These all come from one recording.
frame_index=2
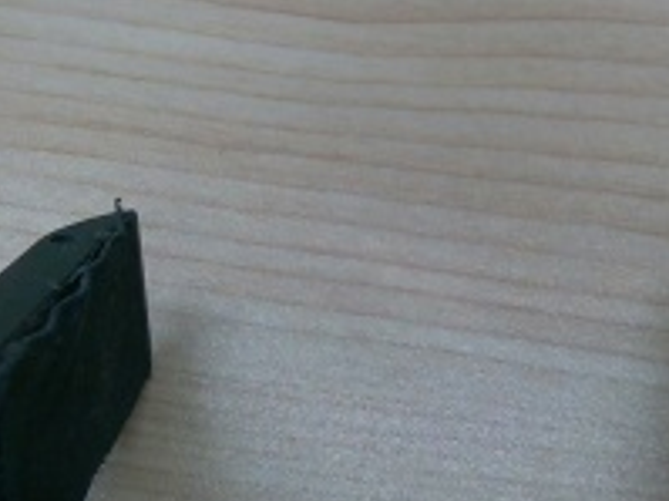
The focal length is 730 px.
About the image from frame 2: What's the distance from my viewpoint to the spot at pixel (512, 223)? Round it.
11 centimetres

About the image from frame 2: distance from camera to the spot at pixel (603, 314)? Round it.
11 centimetres

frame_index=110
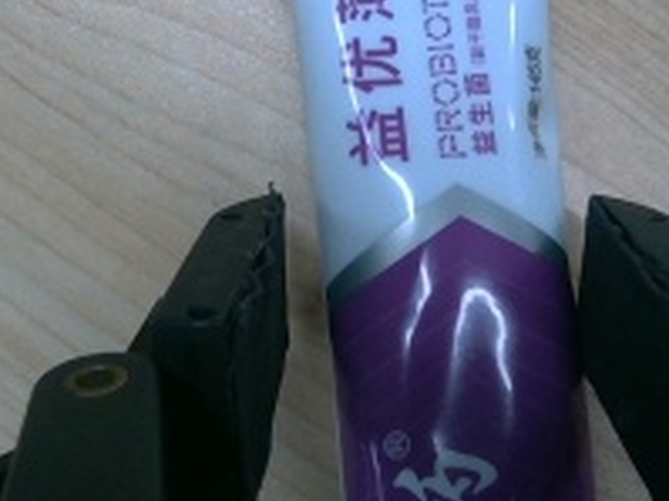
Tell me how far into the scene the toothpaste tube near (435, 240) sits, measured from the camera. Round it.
10 centimetres

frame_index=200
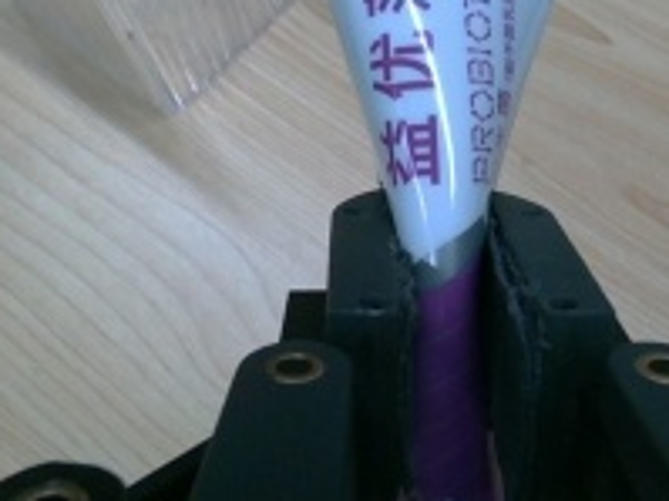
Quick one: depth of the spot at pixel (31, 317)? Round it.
25 centimetres

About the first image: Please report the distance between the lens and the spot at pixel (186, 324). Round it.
11 centimetres

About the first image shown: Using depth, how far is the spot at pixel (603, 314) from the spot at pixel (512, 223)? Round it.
2 centimetres

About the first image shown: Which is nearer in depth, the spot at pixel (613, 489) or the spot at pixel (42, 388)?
the spot at pixel (42, 388)

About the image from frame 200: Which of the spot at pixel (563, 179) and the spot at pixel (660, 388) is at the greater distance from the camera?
the spot at pixel (563, 179)

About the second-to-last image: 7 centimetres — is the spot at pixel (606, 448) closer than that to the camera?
no

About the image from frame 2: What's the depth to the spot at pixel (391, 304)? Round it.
11 centimetres

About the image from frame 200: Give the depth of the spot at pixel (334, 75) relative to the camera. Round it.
28 centimetres

